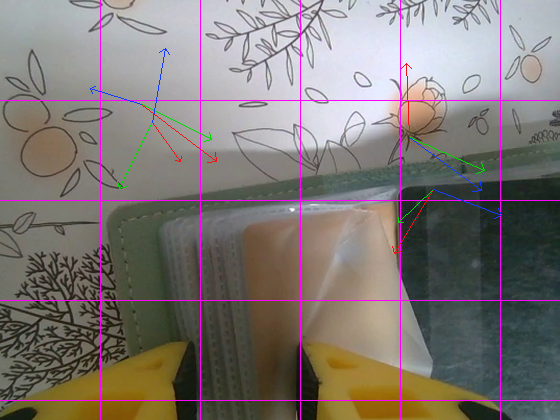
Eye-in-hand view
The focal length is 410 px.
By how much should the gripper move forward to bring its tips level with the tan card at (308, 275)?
I'd say 9 mm.
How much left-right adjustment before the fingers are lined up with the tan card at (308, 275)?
Maybe 14 mm right.
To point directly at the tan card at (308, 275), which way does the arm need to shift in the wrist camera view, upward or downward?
Up.
